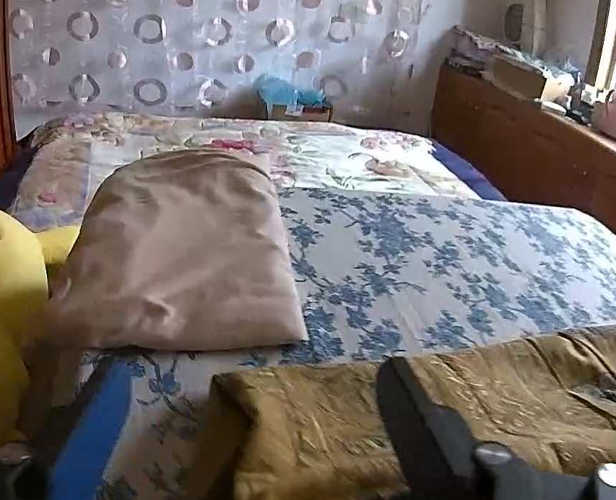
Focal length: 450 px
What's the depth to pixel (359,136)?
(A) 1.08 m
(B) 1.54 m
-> B
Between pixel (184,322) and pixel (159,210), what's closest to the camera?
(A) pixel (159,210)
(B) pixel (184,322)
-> B
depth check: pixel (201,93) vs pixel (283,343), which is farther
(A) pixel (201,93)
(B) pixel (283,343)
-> A
